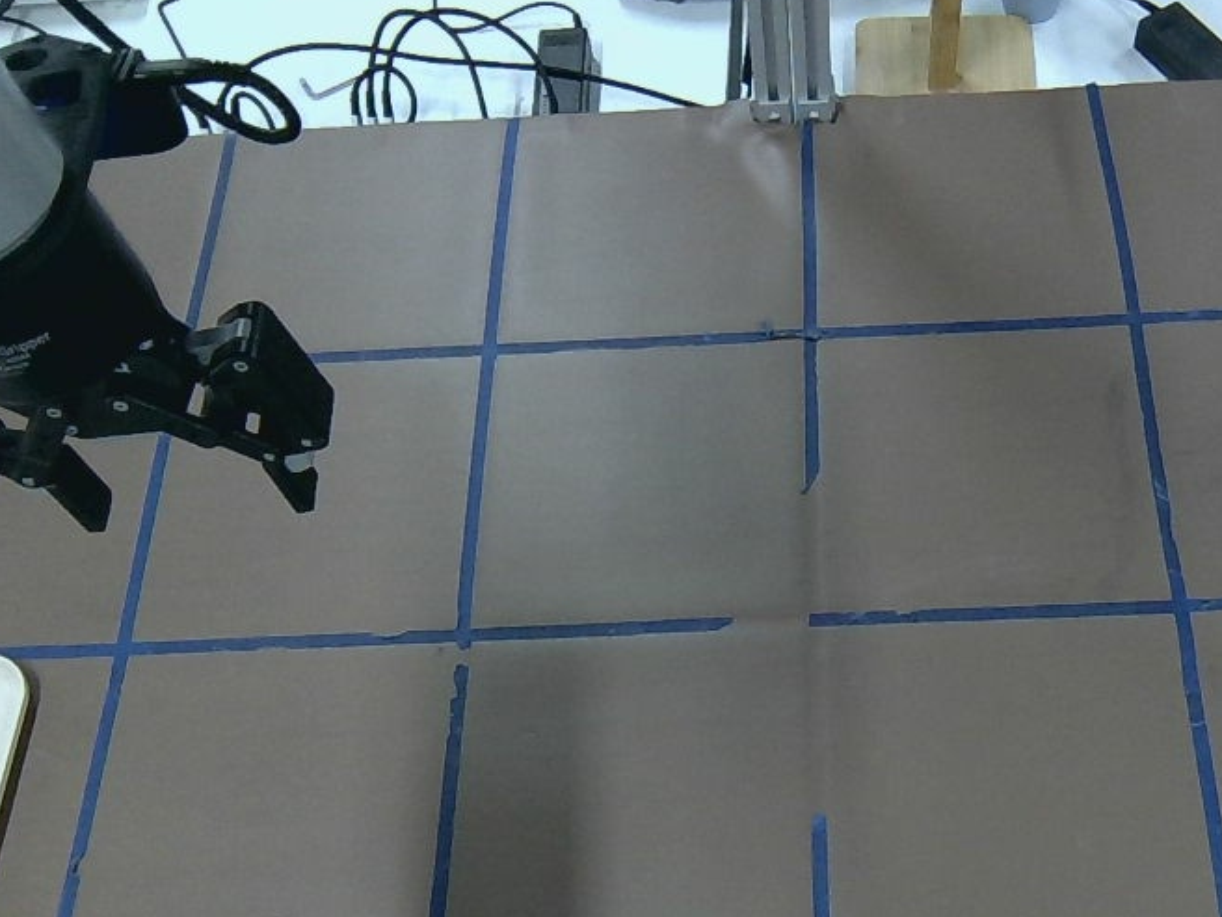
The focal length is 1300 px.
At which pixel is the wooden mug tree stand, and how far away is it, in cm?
(947, 49), 114.1 cm
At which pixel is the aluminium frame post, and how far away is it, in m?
(787, 15), 0.973 m
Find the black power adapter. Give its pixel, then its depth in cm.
(1182, 47), 115.6 cm
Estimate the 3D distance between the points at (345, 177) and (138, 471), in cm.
30.7
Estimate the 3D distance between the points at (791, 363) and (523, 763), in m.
0.359
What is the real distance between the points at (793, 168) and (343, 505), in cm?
44.3
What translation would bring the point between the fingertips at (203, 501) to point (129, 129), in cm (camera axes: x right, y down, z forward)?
1.5, -12.5, -9.4
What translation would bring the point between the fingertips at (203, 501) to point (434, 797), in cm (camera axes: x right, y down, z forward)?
2.4, 16.3, 28.0
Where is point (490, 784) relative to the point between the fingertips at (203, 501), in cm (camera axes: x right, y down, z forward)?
6.1, 15.4, 28.0
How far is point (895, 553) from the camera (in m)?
0.902
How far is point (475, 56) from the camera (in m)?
1.188
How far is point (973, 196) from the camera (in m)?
1.030
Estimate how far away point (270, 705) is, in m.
0.878
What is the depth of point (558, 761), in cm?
85.3
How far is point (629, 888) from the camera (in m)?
0.813
